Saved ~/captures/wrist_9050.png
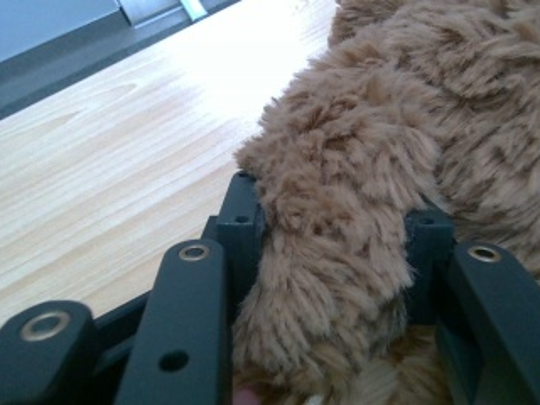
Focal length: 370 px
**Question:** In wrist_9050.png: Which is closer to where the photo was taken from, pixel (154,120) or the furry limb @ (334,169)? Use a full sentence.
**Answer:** Out of pixel (154,120) and the furry limb @ (334,169), closest to the camera is the furry limb @ (334,169).

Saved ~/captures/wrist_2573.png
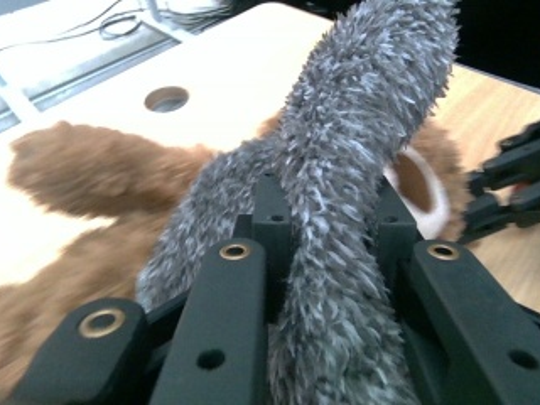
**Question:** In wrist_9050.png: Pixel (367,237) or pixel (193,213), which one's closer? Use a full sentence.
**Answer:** Comparing pixel (193,213) and pixel (367,237), the smaller distance from the camera belongs to pixel (367,237).

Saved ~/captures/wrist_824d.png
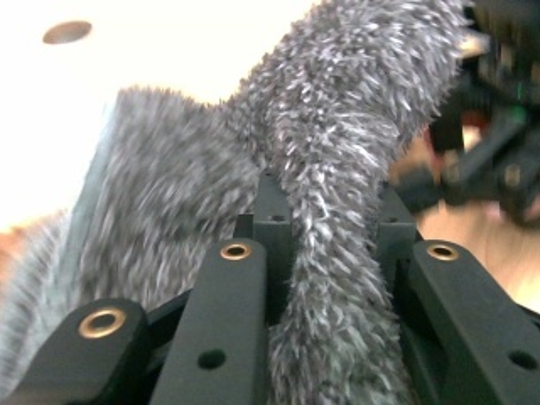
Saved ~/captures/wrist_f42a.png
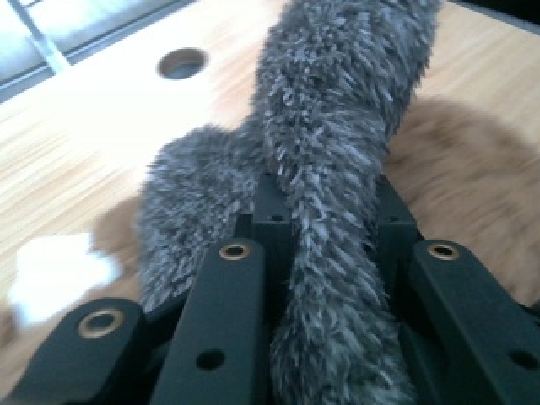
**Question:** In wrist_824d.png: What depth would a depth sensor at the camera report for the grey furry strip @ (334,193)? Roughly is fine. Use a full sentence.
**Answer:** Looking through the camera, the grey furry strip @ (334,193) is about 3 in away.

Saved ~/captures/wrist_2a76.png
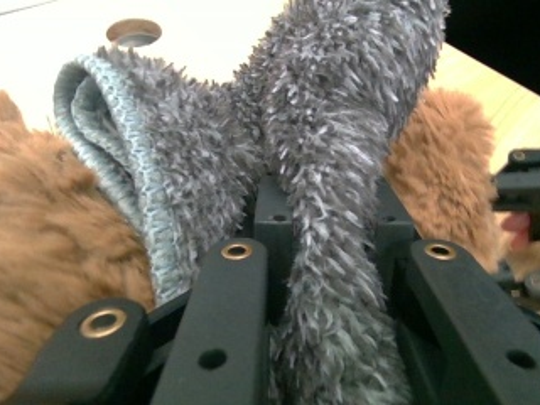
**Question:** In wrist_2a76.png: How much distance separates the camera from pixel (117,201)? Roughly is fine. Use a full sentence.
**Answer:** Pixel (117,201) is at a depth of 4 in.

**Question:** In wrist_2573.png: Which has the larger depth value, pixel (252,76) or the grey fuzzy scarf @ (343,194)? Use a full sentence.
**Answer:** Out of pixel (252,76) and the grey fuzzy scarf @ (343,194), the one further from the camera is pixel (252,76).

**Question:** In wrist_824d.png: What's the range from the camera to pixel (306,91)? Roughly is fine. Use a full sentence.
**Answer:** The picture puts pixel (306,91) at a depth of 4 in.

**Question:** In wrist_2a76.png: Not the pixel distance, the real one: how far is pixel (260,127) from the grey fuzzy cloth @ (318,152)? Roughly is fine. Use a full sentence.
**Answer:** The straight-line distance between pixel (260,127) and the grey fuzzy cloth @ (318,152) is 1 in.

